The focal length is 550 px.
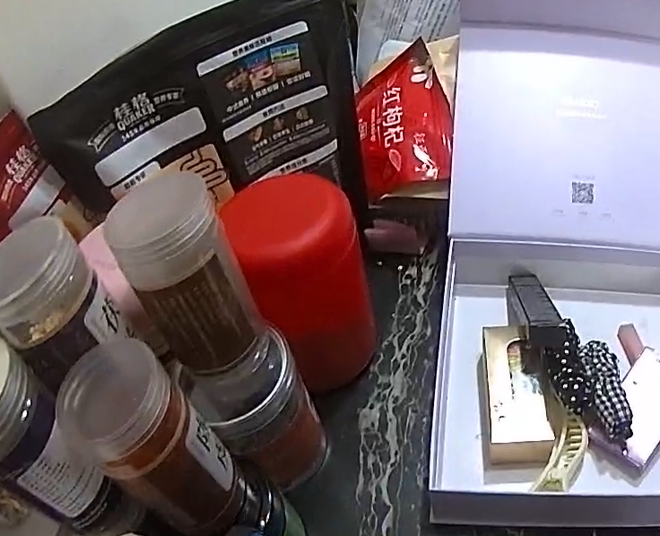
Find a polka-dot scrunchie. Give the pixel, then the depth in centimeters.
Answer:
(596,383), 34.8 centimeters

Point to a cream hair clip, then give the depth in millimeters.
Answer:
(560, 463), 336 millimeters

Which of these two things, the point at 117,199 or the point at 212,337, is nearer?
the point at 212,337

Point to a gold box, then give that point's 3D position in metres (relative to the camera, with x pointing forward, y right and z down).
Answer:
(516, 423), at (0.340, 0.123, 0.103)

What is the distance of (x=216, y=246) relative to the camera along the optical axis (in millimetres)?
275

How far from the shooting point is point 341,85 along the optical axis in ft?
1.386

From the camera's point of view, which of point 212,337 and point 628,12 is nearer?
point 212,337

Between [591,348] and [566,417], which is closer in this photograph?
[566,417]

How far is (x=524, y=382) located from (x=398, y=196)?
8.13 inches

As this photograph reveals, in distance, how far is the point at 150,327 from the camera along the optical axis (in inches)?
11.93

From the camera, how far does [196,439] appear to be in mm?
260

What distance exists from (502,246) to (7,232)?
15.12 inches

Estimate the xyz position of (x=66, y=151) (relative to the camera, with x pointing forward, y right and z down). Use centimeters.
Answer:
(35.5, -18.9, -8.9)

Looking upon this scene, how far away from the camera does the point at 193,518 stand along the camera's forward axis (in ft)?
0.899

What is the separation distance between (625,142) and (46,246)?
0.436m

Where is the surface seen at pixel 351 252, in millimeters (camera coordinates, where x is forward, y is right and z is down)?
(371, 14, -10)

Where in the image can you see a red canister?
(296, 280)

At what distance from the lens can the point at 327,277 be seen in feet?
1.174

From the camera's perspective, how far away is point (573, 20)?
0.448 metres

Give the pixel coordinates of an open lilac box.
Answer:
(448, 401)

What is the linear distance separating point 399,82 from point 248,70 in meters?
0.169

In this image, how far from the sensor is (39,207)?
36.1 cm

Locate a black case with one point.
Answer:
(538,311)
